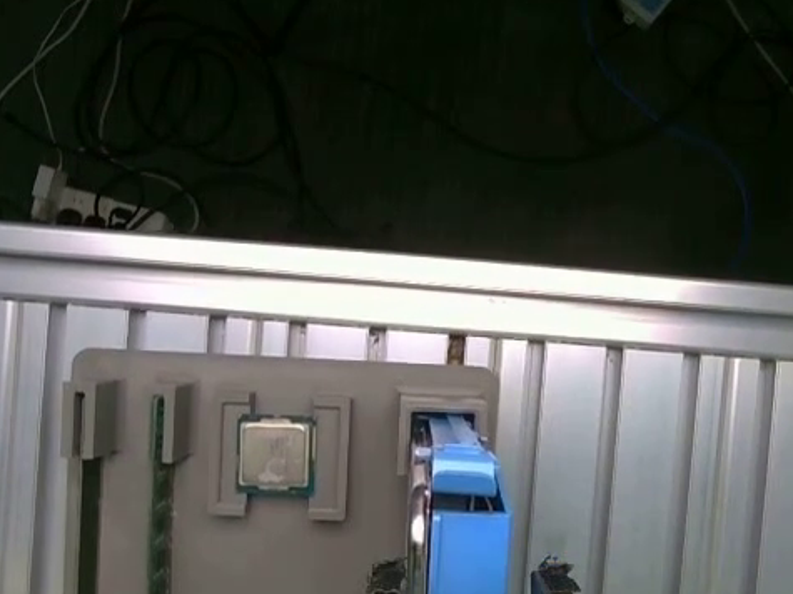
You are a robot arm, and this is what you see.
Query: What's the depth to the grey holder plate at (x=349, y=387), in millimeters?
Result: Approximately 323 mm.
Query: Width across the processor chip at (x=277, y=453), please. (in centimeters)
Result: Close to 3.7 cm.
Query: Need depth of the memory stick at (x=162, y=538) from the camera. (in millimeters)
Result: About 308 mm from the camera.
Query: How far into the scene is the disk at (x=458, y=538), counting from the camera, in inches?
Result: 6.8 in from the camera.
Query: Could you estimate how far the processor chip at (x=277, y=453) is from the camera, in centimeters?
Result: That's 31.0 cm.
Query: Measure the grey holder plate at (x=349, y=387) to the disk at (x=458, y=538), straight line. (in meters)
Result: Straight line: 0.160 m.
